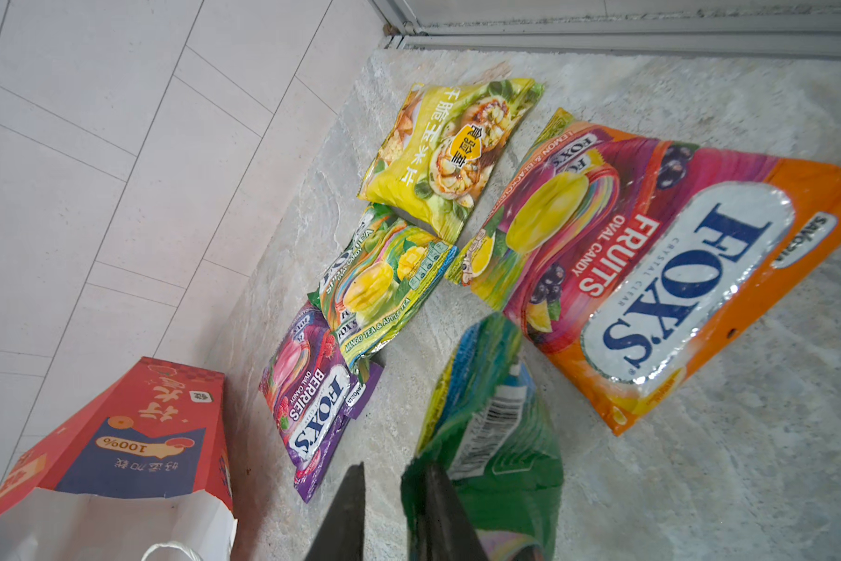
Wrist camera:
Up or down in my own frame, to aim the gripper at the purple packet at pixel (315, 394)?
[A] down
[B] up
[A] down
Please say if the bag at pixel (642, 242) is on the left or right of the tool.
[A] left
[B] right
[B] right
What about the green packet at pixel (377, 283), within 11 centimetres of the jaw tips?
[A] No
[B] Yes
[A] No
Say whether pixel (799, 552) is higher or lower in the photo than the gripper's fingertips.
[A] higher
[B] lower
[B] lower
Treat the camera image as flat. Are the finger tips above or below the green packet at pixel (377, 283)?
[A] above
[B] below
[B] below
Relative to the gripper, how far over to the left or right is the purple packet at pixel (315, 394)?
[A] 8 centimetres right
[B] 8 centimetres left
[B] 8 centimetres left
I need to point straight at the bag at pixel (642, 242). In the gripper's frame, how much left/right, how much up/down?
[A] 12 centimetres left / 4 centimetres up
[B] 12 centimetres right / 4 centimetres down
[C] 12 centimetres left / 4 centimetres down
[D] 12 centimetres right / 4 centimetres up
[D] 12 centimetres right / 4 centimetres up
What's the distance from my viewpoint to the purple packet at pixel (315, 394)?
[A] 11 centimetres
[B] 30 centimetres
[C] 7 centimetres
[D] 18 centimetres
[B] 30 centimetres
